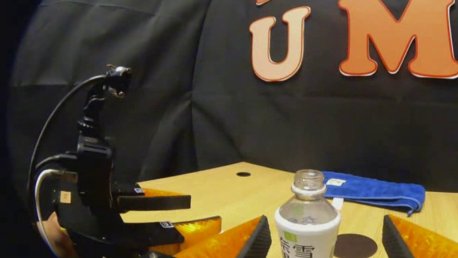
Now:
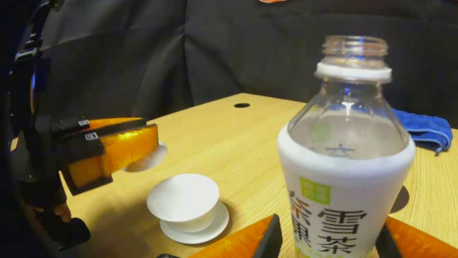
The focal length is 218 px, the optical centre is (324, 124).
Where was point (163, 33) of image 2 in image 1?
[173, 97]
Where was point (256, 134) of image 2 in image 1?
[255, 201]
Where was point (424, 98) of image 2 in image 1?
[402, 167]
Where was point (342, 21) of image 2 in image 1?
[329, 104]
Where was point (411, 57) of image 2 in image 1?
[389, 133]
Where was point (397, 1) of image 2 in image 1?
[376, 83]
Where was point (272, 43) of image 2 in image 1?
[270, 119]
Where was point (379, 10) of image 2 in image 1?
[361, 93]
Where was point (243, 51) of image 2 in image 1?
[245, 124]
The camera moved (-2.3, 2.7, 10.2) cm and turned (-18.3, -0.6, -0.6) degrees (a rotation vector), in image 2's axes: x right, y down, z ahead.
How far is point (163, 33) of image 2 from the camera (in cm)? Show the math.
Match in image 1: (173, 97)
Lens distortion: too large to triangulate
Estimated depth ≈ 61.0 cm
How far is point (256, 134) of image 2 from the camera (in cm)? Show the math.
Match in image 1: (255, 201)
Lens distortion: too large to triangulate
Estimated depth ≈ 48.0 cm
